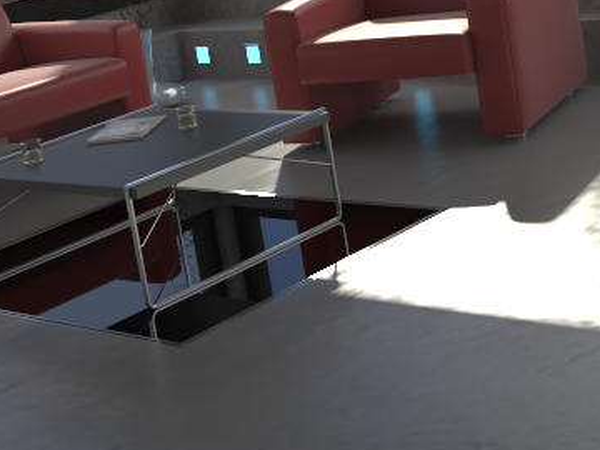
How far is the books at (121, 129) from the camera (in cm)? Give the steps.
Opposite edges: (87, 143), (164, 115)
Real size ≈ 32.1 cm
Size in pixels = sqrt((164 - 87)^2 + (143 - 115)^2) = 82 px
Focal length ≈ 1480 px
Depth = focal length * real size / size in pixels = 1480 * 32.1 / 82 = 579.4 cm
